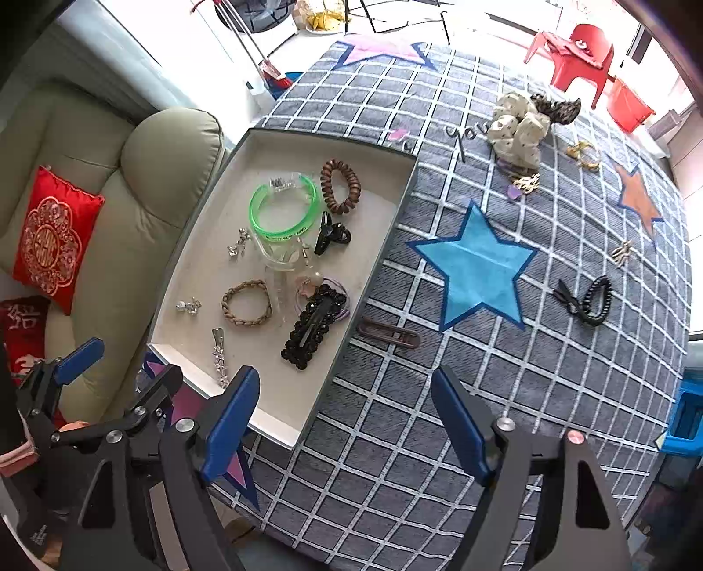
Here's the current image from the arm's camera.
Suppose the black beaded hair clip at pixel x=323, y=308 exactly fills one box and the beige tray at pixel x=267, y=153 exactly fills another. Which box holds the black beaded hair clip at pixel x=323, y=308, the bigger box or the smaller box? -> the smaller box
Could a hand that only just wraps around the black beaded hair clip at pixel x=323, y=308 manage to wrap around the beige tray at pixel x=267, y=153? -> no
